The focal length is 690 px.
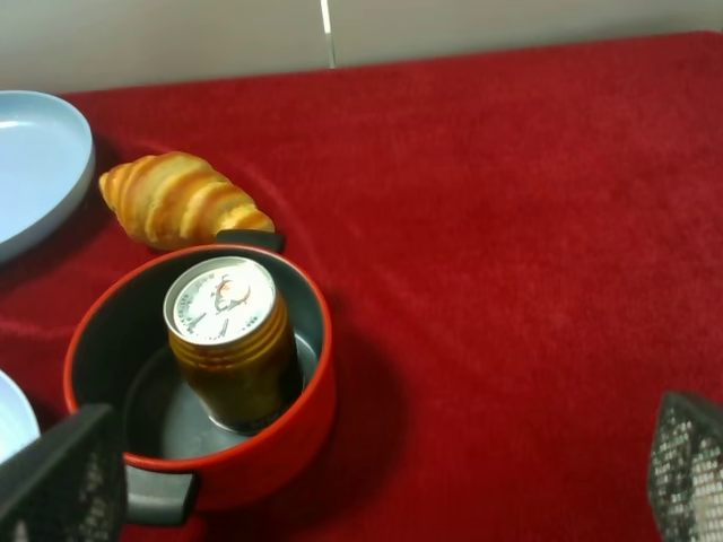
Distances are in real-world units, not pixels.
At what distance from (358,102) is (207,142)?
0.140 m

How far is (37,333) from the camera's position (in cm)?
48.2

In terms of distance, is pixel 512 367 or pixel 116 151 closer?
pixel 512 367

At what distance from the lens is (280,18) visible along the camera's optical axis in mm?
671

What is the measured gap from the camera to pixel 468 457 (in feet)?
1.319

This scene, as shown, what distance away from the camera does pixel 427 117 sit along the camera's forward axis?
60.5cm

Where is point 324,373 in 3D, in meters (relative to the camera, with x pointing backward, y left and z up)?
(-0.366, 0.021, -0.054)

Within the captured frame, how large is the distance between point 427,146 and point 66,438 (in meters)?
0.512

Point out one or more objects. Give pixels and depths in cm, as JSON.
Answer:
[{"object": "red tabletop", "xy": [508, 226], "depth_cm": 51.6}, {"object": "red pot", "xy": [306, 419], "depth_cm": 36.5}, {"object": "drink can", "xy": [228, 340], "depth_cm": 35.2}]

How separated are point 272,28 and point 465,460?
468 millimetres

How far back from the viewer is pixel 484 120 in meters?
0.597

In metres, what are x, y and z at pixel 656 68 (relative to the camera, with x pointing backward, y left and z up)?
(-0.629, -0.265, 0.184)

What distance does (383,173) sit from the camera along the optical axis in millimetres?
562

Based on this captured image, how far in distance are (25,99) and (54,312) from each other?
24.4 centimetres

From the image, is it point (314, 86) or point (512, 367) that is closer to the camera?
point (512, 367)

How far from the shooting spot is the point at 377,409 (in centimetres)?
42.6

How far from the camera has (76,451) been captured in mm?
93

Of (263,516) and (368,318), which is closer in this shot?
(263,516)
